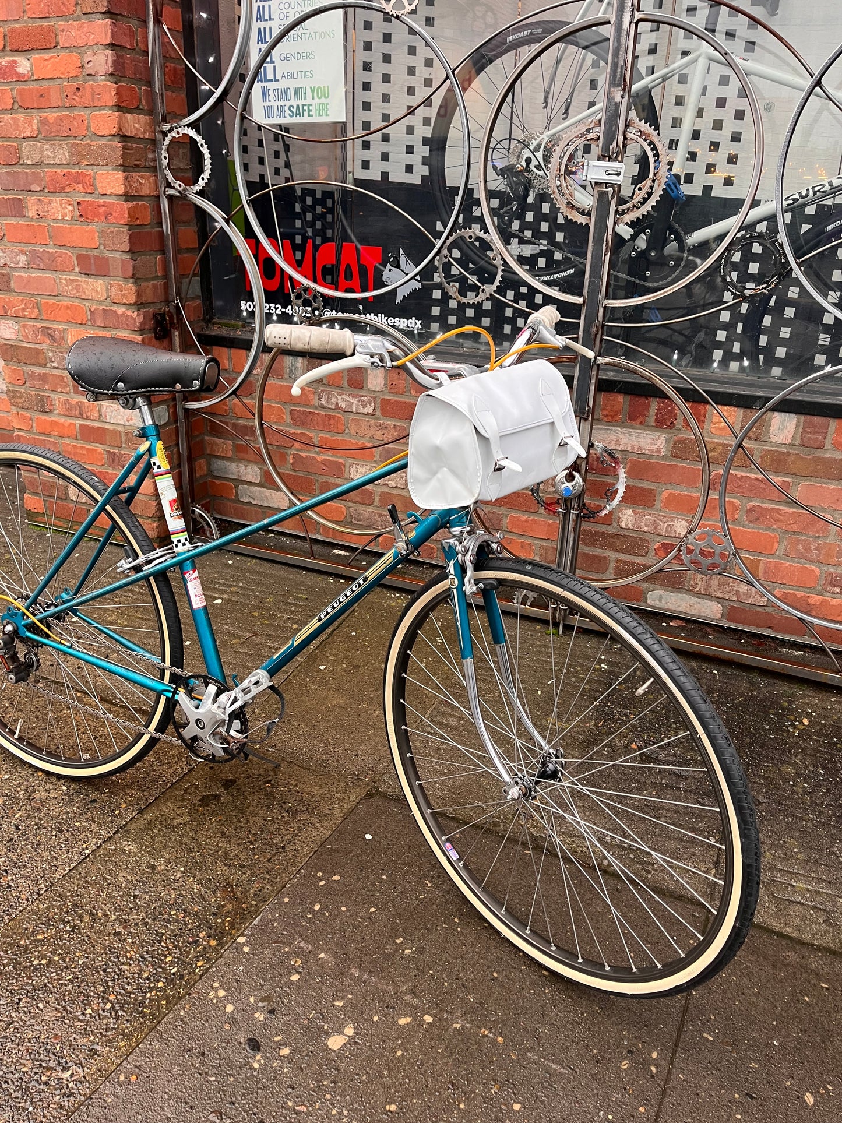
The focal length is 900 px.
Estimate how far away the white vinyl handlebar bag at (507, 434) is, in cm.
177.2
